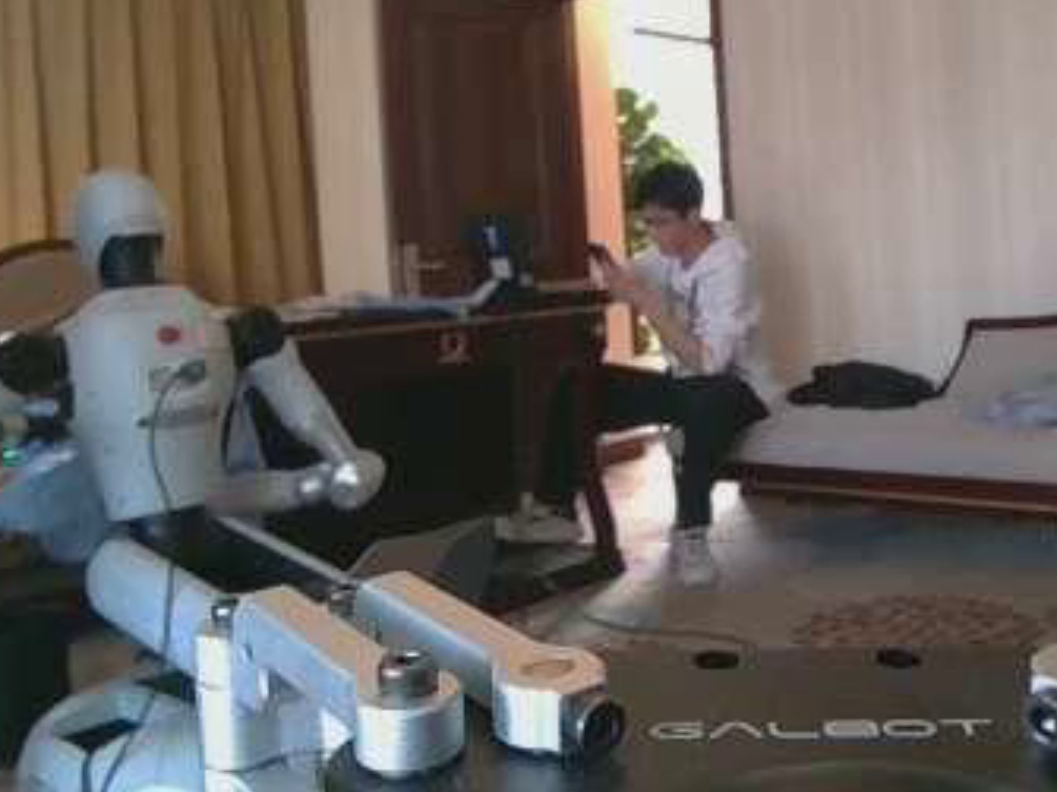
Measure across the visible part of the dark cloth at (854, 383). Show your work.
Actual size ≈ 41.8 cm
Edges: (810, 381), (936, 389)
Apparent size = √((936 − 810)² + (389 − 381)²) = 126 px
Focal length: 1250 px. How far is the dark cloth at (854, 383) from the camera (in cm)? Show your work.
Distance = focal length × actual size ÷ apparent size = 1250 × 41.8 ÷ 126 = 414.7 cm
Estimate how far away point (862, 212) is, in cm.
430.7
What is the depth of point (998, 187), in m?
4.007
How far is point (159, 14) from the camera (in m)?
4.745
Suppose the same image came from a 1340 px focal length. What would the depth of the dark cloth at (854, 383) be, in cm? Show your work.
Distance = focal length × actual size ÷ apparent size = 1340 × 41.8 ÷ 126 = 444.5 cm
